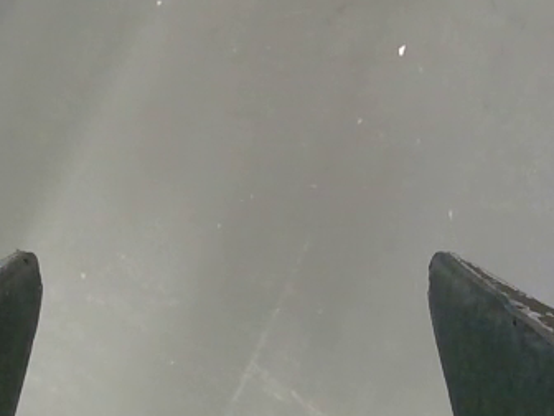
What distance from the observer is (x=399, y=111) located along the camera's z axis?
1.293 feet

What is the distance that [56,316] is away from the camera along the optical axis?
1.357 ft

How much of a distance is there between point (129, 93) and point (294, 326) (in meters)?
0.189

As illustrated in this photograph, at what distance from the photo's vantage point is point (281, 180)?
0.401m

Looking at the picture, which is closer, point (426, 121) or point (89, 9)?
point (426, 121)

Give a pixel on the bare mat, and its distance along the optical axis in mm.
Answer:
[299,106], 406 mm

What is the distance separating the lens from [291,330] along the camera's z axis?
38.5cm

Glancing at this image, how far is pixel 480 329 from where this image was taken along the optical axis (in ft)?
0.391

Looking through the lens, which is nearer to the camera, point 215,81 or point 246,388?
point 246,388

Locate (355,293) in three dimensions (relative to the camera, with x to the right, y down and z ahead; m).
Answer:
(0.045, 0.049, 0.382)

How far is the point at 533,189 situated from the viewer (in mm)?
373

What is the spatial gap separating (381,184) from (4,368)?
0.292 meters

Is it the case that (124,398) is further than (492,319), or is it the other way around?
(124,398)

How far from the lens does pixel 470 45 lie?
0.393m

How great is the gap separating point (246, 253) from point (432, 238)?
11.1 cm

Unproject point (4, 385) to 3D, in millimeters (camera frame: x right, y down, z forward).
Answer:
(-53, 35, 125)

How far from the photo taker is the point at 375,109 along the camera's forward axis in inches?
15.64

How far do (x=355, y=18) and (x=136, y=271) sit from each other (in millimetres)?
212
